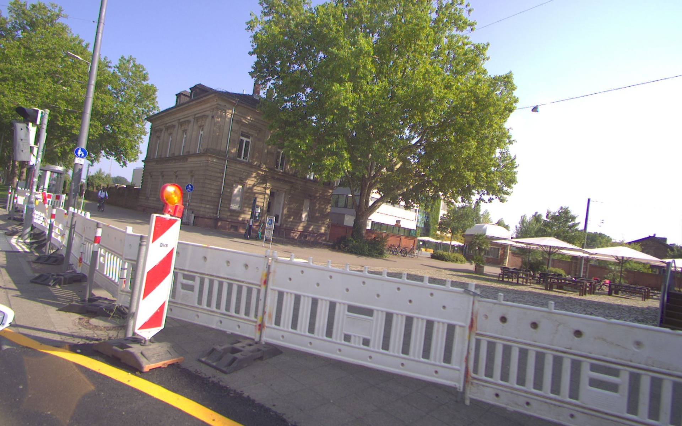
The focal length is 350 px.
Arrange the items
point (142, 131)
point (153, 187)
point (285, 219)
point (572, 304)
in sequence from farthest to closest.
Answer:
point (142, 131), point (153, 187), point (285, 219), point (572, 304)

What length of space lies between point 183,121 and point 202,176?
311 inches

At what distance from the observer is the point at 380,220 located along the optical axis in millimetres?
63346

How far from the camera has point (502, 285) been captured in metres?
18.9

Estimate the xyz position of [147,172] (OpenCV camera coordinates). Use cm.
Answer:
(-2020, -498, 3628)

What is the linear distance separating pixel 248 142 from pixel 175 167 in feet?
24.6

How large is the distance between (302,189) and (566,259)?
1749 inches

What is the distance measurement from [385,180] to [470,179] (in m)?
7.66

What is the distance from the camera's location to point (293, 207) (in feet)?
105

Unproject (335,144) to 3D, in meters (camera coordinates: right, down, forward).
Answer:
(-0.43, -4.27, 19.95)

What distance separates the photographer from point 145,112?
130ft

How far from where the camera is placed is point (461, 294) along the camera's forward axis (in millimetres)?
11104

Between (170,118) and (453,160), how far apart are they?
86.2 feet

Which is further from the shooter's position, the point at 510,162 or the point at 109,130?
the point at 109,130

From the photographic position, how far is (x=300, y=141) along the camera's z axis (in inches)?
881

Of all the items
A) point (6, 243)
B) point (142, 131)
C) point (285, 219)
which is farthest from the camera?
point (142, 131)

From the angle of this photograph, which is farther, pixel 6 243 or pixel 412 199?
pixel 412 199

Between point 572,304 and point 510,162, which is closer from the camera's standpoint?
point 572,304

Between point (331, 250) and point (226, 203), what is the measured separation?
8890mm

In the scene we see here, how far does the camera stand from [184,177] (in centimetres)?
2897

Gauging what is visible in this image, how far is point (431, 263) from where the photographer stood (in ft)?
101

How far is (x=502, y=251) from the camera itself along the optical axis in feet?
146

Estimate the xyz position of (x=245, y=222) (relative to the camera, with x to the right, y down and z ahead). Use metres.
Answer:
(-7.84, 0.03, 28.48)
